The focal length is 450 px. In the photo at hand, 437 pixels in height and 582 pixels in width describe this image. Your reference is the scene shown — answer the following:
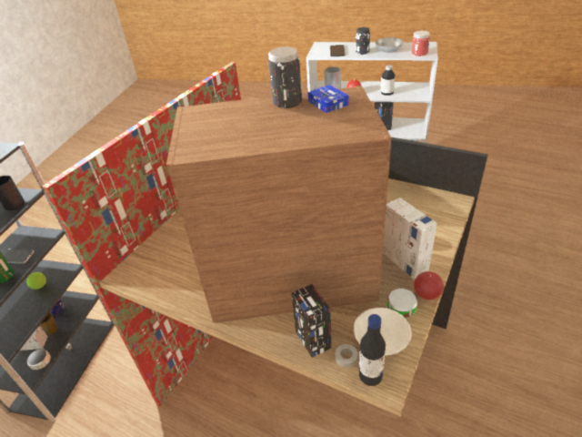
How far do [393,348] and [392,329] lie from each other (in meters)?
0.06

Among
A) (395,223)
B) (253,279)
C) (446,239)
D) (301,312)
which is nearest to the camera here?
(301,312)

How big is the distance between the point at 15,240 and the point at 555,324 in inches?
98.37

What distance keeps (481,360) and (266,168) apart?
158.9 cm

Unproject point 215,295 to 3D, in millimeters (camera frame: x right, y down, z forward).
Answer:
(-211, 213, 1245)

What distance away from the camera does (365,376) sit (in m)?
1.12

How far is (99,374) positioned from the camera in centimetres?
214.0

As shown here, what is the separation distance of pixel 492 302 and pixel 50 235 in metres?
2.13

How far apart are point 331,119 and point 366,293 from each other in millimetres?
527

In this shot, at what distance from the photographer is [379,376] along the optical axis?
1.11 metres

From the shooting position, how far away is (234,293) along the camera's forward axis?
124.9 cm

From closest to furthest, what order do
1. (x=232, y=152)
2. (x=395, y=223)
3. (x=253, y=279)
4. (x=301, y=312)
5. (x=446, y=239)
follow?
1. (x=232, y=152)
2. (x=301, y=312)
3. (x=253, y=279)
4. (x=395, y=223)
5. (x=446, y=239)

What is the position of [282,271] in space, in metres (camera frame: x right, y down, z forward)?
(-0.023, 0.144, 1.215)

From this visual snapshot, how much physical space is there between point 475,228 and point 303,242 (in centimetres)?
190.8

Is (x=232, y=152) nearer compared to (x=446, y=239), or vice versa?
(x=232, y=152)

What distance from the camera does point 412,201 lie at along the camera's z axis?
5.546 ft

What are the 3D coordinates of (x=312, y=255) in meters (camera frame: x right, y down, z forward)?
(0.057, 0.097, 1.189)

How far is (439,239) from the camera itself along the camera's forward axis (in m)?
1.52

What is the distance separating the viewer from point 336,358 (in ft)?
3.89

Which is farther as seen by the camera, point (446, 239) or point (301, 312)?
point (446, 239)

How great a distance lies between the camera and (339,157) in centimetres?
100.5

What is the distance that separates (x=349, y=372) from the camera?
116.6 centimetres
